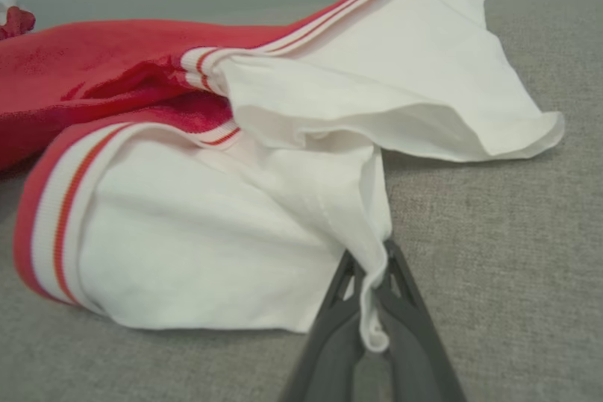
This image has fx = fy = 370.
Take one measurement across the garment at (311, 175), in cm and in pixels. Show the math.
Actual size ~ 18.3 cm
Endpoints: (17, 225), (562, 134)
Size in the image = sqrt((562 - 17)**2 + (225 - 134)**2) = 553 px
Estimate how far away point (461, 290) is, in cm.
10.8
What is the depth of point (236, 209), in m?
0.11
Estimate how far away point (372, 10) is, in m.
0.18
